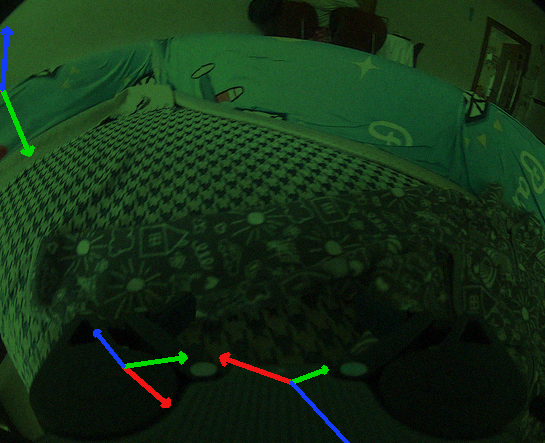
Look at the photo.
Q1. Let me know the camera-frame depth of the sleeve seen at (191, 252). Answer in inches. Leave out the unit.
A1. 8.7

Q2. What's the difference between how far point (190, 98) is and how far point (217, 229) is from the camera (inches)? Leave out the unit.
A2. 9.9

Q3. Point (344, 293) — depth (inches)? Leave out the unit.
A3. 8.0

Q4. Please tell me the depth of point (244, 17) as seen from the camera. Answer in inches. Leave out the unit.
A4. 46.3

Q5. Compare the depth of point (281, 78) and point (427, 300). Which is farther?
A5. point (281, 78)

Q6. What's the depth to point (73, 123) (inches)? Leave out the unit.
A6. 14.1

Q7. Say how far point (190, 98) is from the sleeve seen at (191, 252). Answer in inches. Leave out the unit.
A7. 17.2

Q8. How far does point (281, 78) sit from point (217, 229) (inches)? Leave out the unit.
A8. 13.9

